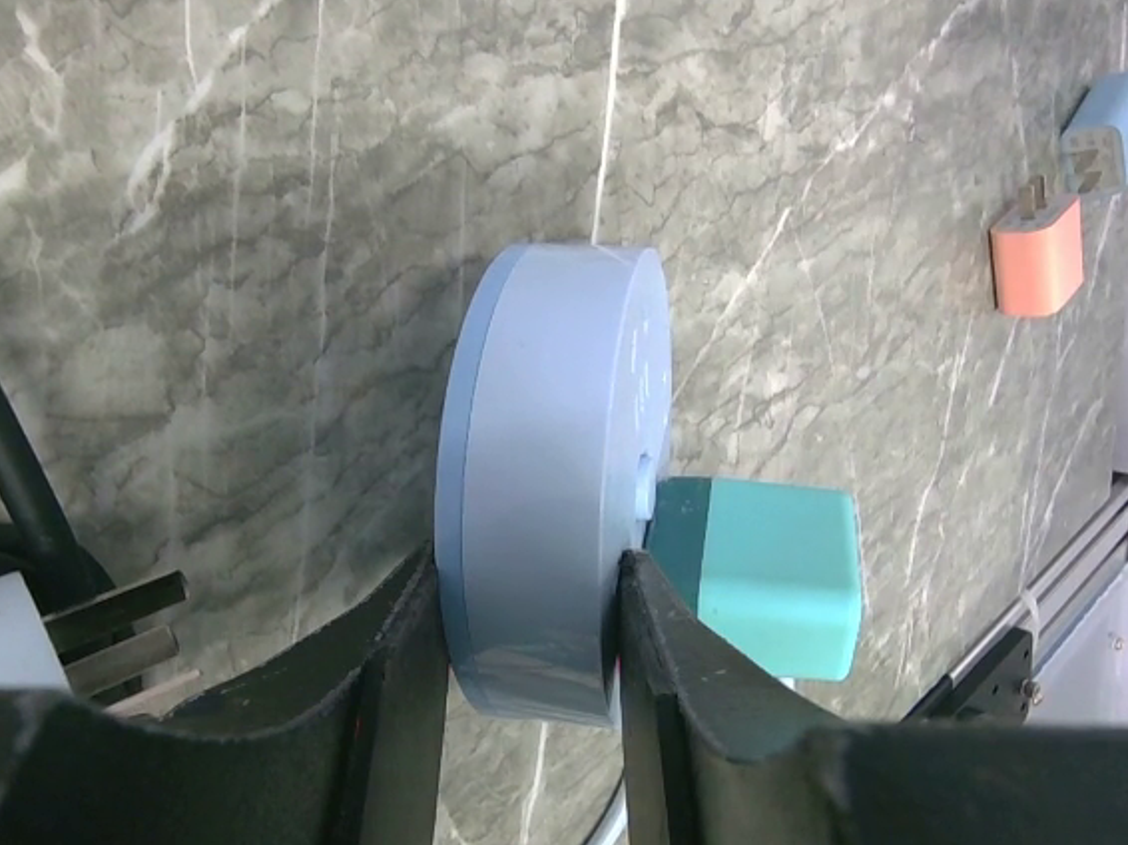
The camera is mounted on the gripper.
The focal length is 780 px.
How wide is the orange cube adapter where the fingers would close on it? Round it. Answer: 4 centimeters
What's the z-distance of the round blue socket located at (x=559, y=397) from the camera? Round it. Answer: 12 centimeters
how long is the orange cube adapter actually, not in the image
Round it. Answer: 6 centimeters
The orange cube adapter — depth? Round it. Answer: 34 centimeters
